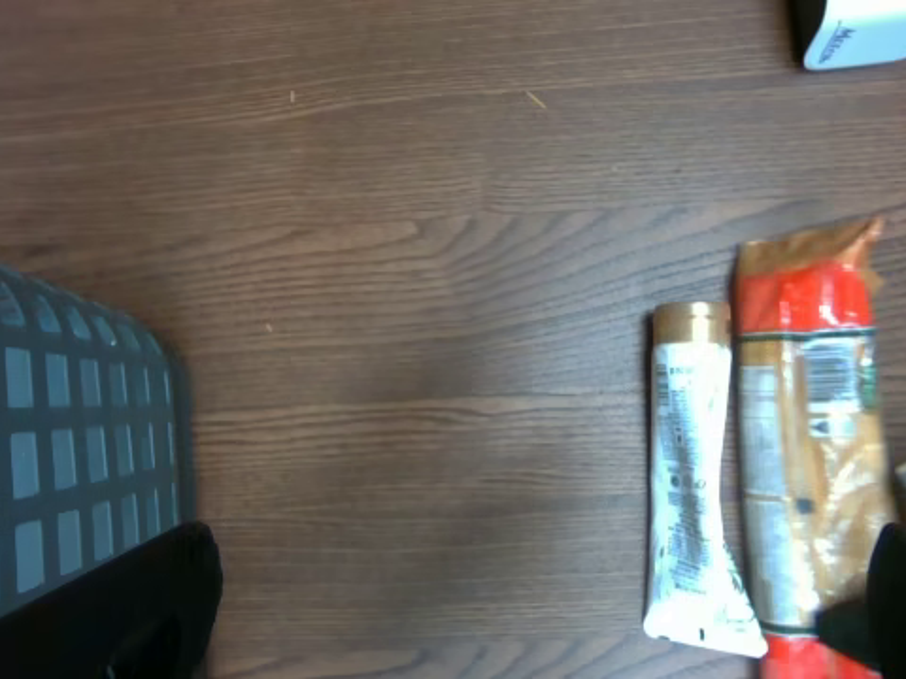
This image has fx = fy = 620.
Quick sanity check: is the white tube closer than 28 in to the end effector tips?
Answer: yes
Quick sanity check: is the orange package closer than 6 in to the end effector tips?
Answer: no
